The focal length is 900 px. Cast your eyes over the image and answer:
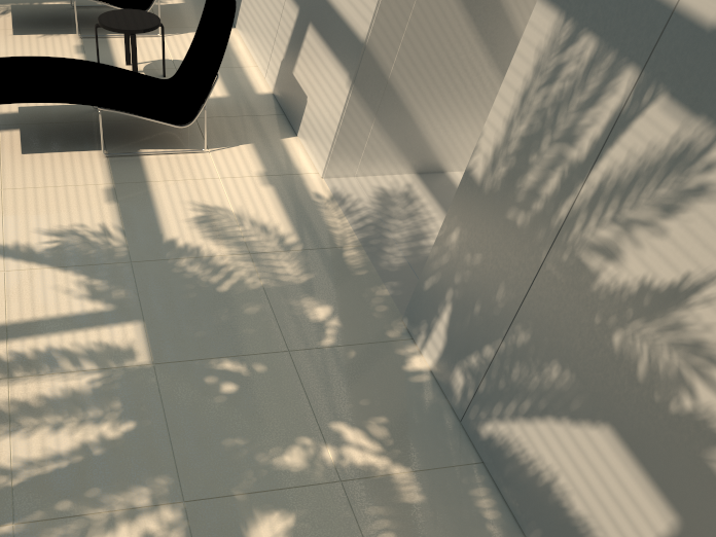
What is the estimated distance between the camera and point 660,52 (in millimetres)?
4101

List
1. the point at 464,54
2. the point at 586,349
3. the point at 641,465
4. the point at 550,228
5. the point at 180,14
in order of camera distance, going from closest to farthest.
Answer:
the point at 641,465 → the point at 586,349 → the point at 550,228 → the point at 464,54 → the point at 180,14

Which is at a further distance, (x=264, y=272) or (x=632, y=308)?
(x=264, y=272)

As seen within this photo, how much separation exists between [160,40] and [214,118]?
6.35 feet

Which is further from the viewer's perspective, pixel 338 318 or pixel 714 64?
pixel 338 318

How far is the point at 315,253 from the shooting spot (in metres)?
6.45

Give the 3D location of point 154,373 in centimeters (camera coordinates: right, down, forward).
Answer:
(-118, 60, 513)

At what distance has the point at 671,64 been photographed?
4.03 meters

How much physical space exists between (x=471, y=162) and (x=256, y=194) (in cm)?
224

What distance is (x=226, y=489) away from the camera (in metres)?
4.40

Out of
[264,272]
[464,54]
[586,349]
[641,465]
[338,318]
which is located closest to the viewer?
[641,465]

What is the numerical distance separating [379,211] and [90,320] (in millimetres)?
2505

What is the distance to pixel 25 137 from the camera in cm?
752

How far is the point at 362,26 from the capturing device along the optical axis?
7040 mm

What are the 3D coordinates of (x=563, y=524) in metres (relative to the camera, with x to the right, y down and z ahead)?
(0.97, 1.18, 4.12)

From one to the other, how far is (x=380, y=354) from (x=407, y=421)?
0.62m

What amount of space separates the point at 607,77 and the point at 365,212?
288 cm

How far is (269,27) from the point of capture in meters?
9.10

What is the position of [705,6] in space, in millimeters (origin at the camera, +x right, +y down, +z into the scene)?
(1354, -993, 3917)

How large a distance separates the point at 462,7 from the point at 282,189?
1.82 meters

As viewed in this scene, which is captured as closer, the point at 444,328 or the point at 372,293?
the point at 444,328

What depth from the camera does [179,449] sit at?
4.61 metres

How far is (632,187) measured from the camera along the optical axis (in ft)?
13.5
